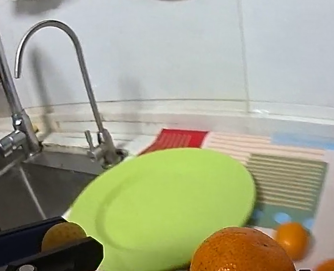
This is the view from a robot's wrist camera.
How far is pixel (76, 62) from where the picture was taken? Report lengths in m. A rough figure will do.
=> Roughly 0.61 m.
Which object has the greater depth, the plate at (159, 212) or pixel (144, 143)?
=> Pixel (144, 143) is further.
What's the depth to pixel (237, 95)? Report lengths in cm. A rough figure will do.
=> Pixel (237, 95) sits about 45 cm away.
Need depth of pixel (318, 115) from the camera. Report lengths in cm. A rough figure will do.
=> 39 cm from the camera.
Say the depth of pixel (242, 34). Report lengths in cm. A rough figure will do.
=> Estimated at 40 cm.
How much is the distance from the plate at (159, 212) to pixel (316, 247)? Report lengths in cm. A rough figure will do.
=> It's about 18 cm.
